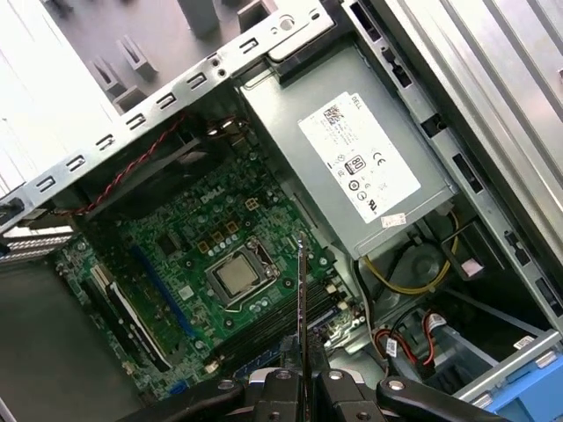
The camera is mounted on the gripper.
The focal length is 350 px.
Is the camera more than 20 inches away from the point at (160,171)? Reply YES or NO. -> NO
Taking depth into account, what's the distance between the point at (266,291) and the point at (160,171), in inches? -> roughly 7 inches
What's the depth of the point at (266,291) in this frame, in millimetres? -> roughly 365 millimetres
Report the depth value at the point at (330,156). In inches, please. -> roughly 9 inches
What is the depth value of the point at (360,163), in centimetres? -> roughly 22 centimetres
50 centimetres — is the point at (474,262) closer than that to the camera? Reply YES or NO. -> YES
